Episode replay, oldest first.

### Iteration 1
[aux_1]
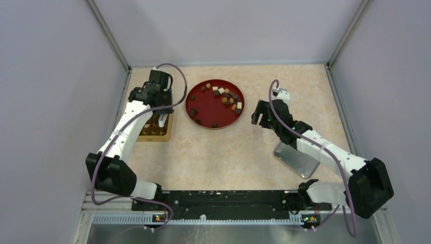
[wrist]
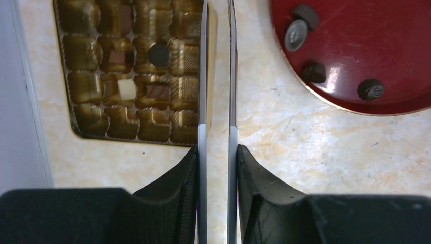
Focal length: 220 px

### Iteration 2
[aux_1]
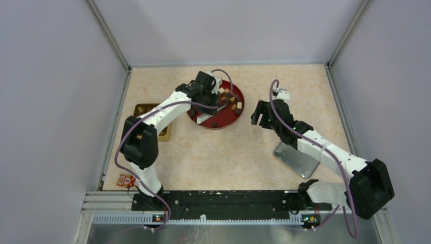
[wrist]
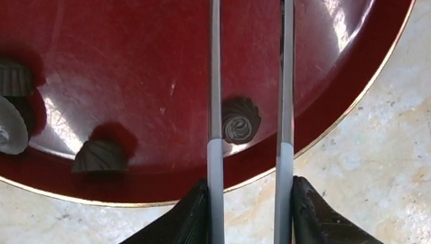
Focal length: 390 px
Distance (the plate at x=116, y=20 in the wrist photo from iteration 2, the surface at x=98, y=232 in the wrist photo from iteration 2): 13.7 cm
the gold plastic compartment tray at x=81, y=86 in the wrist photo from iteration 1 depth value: 28.4 cm
